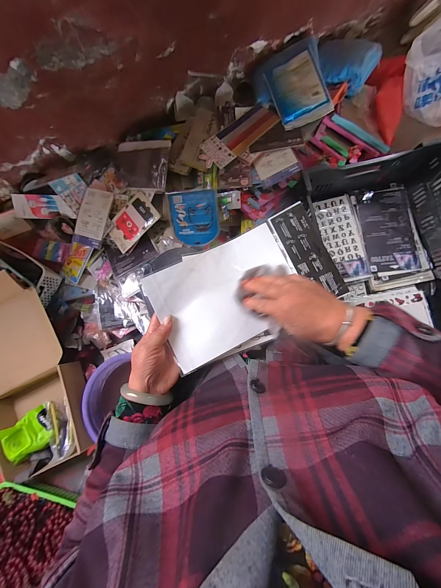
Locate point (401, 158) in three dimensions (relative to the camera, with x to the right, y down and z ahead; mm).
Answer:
(541, -405, 688)

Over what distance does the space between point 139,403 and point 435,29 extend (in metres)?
1.206

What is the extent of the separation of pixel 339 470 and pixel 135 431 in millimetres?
248

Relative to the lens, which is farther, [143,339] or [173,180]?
[173,180]

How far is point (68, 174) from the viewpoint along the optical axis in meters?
0.761

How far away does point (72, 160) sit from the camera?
799 millimetres

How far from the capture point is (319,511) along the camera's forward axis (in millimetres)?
147

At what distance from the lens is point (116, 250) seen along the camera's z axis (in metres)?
0.789

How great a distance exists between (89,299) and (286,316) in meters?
0.754

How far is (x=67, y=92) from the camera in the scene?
0.636 m

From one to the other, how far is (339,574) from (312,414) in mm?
106

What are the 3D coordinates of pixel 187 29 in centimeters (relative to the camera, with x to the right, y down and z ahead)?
(-8.8, -71.2, 62.0)

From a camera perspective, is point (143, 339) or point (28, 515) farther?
point (28, 515)

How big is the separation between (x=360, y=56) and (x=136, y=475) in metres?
1.171

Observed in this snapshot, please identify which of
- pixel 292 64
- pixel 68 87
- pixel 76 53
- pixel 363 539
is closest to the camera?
pixel 363 539

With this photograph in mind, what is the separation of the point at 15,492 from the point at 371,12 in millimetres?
2013

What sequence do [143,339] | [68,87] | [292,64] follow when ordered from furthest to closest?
[292,64], [68,87], [143,339]

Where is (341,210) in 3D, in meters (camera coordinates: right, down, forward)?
(0.407, -0.282, 0.777)

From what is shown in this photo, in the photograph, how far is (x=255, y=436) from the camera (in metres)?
0.198

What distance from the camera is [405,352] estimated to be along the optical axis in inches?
10.04

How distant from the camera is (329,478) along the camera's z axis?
0.531 ft

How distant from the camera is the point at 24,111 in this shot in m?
0.619
